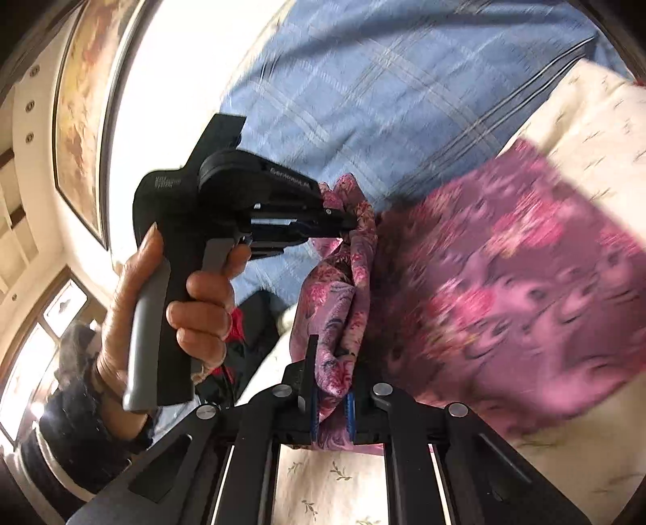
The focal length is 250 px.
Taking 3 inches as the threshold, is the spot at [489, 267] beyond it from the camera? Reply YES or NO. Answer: YES.
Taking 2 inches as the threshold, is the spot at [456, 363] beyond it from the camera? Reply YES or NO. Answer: YES.
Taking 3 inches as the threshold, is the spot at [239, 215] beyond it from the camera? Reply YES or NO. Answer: YES.
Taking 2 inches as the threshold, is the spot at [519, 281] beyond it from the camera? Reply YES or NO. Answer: YES.
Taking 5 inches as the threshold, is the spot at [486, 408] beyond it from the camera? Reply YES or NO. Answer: NO.
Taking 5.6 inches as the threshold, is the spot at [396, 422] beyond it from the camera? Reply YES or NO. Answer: NO.
